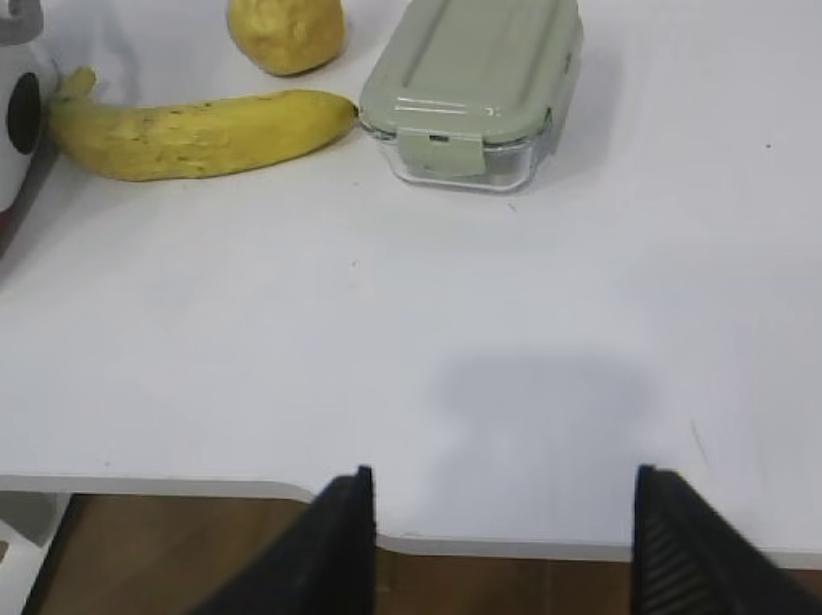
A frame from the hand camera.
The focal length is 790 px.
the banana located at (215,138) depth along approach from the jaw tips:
37 centimeters.
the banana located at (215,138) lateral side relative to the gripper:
Left.
